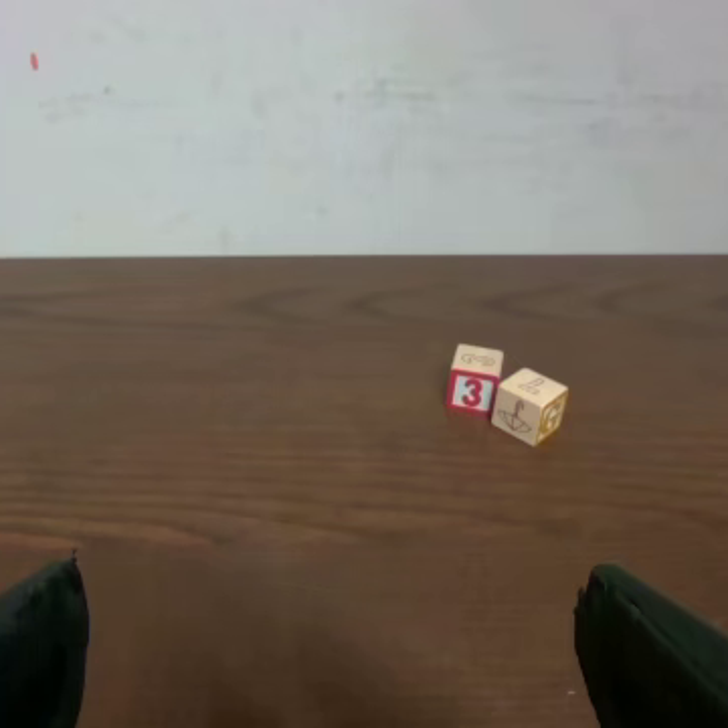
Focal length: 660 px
Q: lateral offset of the red-faced block from the end effector's fingertips. Report lengths in m.
Right: 0.086 m
Q: lateral offset of the cream cube near [534, 395] from the end effector's fingertips. Report lengths in m.
Right: 0.114 m
Along the viewing direction, how far away is the red-faced block in m?
Approximately 0.399 m
